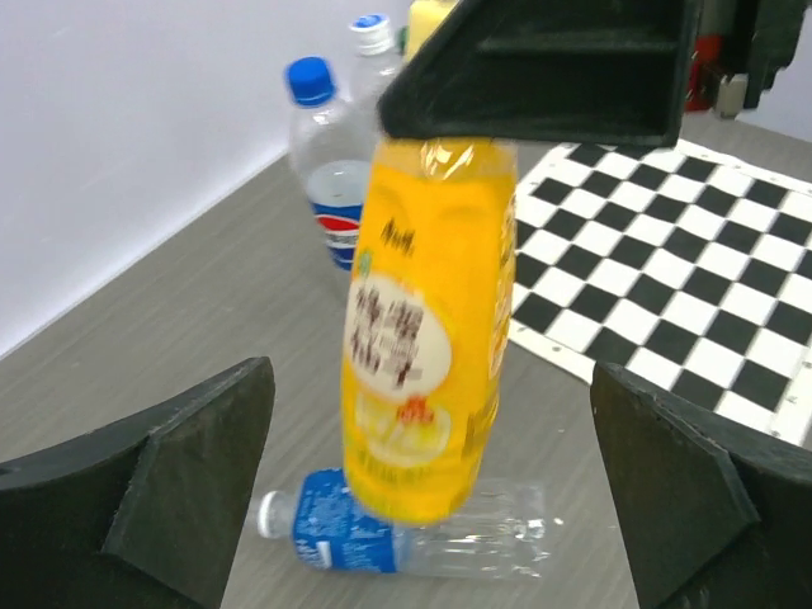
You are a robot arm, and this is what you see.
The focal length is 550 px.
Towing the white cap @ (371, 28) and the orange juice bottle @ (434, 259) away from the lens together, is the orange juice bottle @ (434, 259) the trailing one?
Yes.
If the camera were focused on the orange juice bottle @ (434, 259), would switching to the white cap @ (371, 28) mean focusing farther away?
Yes.
